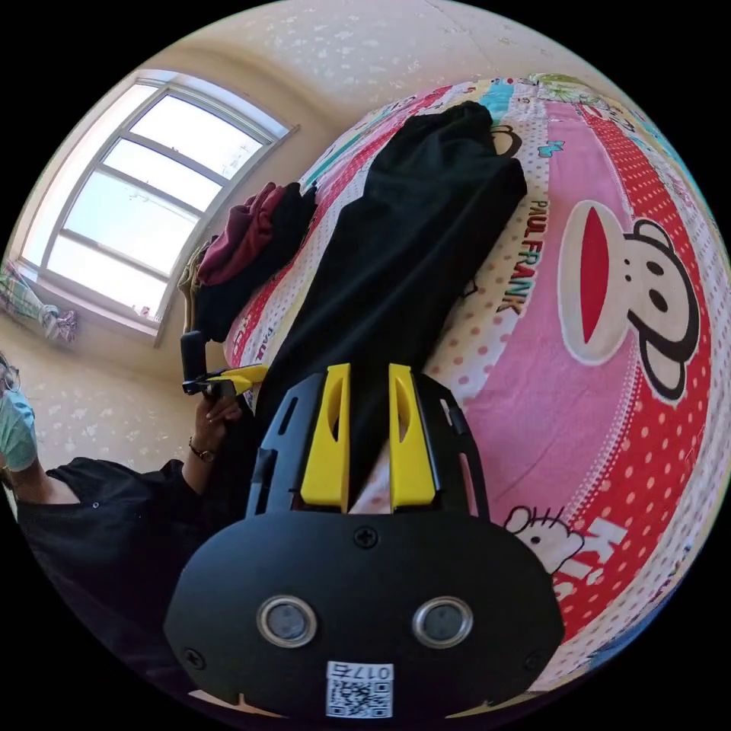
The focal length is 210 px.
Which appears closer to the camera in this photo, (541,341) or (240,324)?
(541,341)

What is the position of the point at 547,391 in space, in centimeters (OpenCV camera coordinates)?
(13.4, 1.2, 12.4)

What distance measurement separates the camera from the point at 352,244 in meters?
0.29

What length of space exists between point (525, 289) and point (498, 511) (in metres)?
0.18

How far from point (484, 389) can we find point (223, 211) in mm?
1821

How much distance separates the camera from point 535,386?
130 millimetres

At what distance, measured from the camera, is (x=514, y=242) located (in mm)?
169

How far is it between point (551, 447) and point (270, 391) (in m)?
0.34

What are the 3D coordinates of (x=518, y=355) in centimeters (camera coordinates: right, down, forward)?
(12.2, -1.5, 14.5)

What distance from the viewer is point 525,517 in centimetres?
10.1

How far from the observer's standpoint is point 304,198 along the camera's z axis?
1.772 ft

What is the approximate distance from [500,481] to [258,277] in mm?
638

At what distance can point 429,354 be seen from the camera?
196mm

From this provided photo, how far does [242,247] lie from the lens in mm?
398

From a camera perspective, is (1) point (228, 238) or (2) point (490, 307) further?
(1) point (228, 238)

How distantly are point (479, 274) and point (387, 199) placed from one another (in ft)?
0.72

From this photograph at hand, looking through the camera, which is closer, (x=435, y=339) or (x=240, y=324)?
(x=435, y=339)

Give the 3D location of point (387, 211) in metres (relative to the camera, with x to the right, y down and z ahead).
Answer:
(0.033, -0.251, 0.272)

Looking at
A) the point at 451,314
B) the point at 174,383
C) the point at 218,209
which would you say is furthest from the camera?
the point at 174,383

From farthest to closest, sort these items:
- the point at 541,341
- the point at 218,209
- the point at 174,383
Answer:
the point at 174,383 > the point at 218,209 > the point at 541,341

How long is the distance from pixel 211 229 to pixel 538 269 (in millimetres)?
1818

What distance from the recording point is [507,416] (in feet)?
0.45

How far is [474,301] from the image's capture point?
183 millimetres
